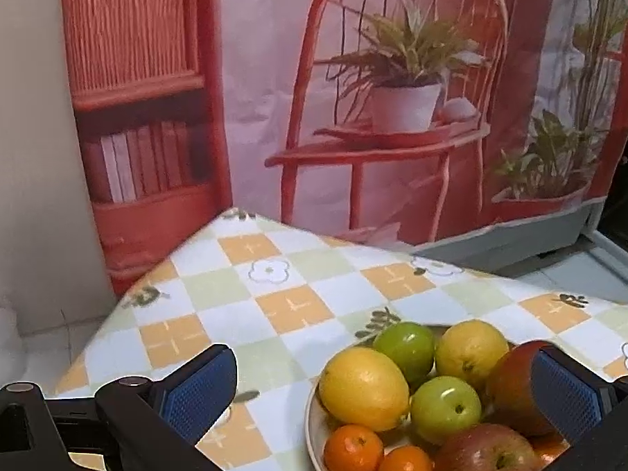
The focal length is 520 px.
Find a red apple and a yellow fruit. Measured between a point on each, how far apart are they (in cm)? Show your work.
Red apple: at (486, 460), depth ≈ 27.2 cm
Yellow fruit: at (362, 389), depth ≈ 32.5 cm
Offset across the image ≈ 7.7 cm
Depth offset = 32.5 - 27.2 = 5.3 cm
Straight-line distance = sqrt(offset across the image^2 + depth offset^2) = sqrt(7.7^2 + 5.3^2) = 9.3 cm
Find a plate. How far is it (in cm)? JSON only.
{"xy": [320, 423], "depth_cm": 33.3}
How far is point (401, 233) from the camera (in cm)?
103.6
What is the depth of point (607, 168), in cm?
129.9
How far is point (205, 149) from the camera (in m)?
0.729
